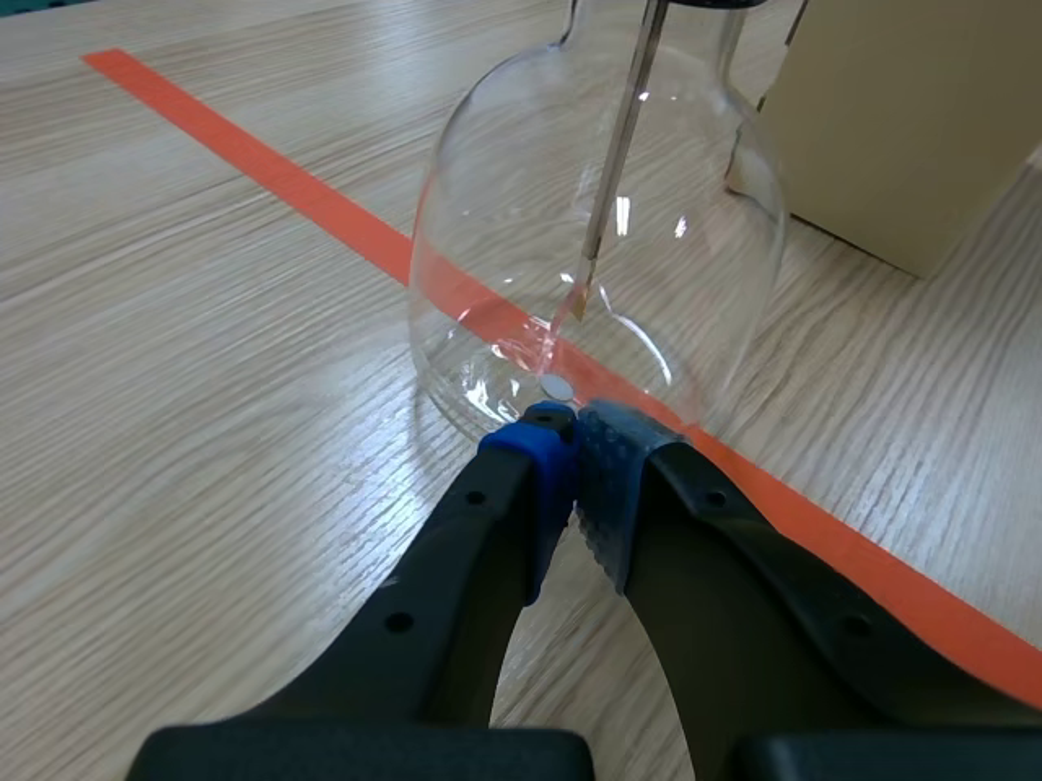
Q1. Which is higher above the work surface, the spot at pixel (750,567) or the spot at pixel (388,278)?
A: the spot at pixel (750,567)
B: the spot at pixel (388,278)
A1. A

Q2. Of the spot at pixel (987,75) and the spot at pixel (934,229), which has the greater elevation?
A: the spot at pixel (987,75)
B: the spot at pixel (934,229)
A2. A

